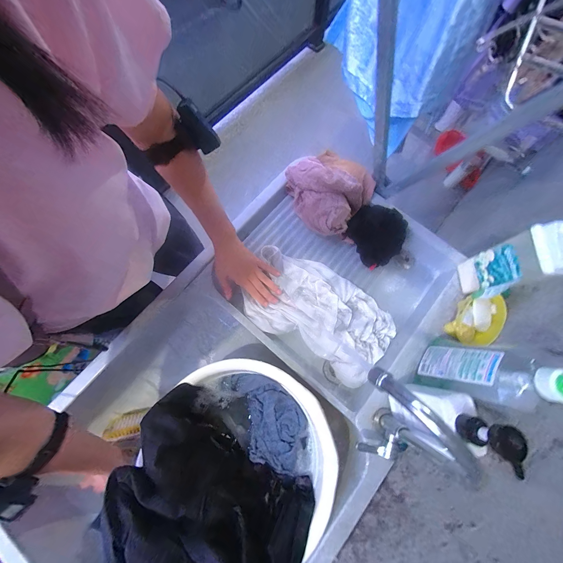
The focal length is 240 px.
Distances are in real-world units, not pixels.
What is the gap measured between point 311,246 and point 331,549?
0.576 meters

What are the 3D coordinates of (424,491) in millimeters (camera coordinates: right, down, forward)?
(215, 317, 368)

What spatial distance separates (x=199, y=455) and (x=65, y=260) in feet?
1.348

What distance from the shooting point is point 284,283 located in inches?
22.13

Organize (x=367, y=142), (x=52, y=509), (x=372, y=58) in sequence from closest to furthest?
(x=52, y=509), (x=372, y=58), (x=367, y=142)

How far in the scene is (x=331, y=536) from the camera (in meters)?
0.425

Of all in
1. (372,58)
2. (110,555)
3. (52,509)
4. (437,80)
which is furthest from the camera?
(372,58)

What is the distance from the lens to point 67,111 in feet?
0.490

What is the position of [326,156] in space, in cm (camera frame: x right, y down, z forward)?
(10.5, -29.6, 57.7)

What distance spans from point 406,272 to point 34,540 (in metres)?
0.916

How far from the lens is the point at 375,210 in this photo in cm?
58.4

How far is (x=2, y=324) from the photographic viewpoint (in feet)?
0.669

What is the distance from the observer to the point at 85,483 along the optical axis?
50.8 cm

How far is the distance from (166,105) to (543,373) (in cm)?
58.9

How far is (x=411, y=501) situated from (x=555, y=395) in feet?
0.841

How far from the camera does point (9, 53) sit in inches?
5.16

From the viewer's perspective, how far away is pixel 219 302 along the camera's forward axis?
0.535 metres

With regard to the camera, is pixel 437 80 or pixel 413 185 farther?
pixel 413 185

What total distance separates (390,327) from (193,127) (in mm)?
554

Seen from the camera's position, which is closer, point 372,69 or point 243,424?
point 243,424

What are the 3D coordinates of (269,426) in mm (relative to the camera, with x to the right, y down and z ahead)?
(-25, 305, 513)

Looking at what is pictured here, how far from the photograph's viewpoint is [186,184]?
0.402 m

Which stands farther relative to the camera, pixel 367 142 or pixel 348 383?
pixel 367 142
